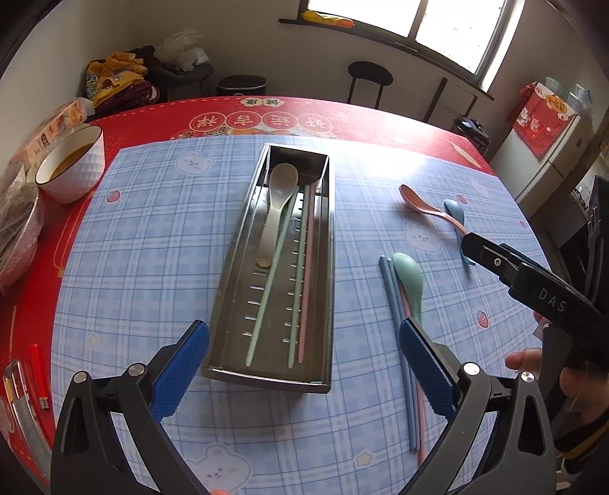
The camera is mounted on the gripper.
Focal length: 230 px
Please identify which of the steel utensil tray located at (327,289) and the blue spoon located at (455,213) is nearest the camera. The closer one is the steel utensil tray.
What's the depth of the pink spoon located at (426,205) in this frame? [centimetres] Roughly 32.8cm.
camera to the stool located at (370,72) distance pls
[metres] About 0.915m from the camera.
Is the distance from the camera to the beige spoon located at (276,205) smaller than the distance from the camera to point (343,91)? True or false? True.
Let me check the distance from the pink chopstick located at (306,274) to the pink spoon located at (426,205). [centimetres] roughly 23.2cm
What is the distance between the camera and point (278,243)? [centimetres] I'd say 25.4cm.
